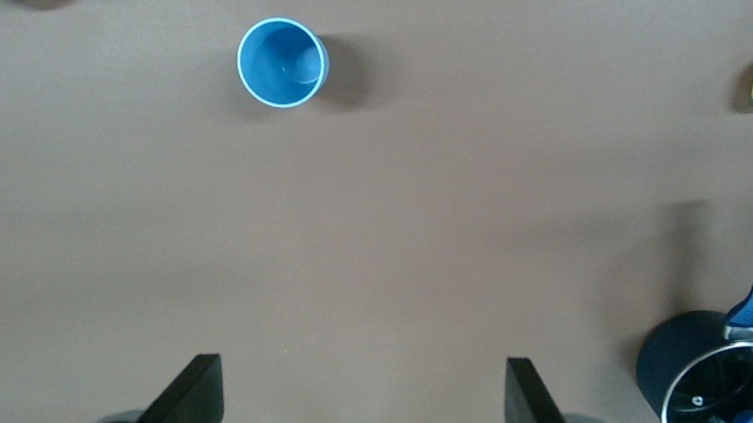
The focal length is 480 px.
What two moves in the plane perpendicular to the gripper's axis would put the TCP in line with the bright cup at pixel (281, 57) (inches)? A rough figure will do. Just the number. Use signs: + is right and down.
[-5, -7]

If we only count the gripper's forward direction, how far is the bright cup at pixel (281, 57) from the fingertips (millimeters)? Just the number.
386

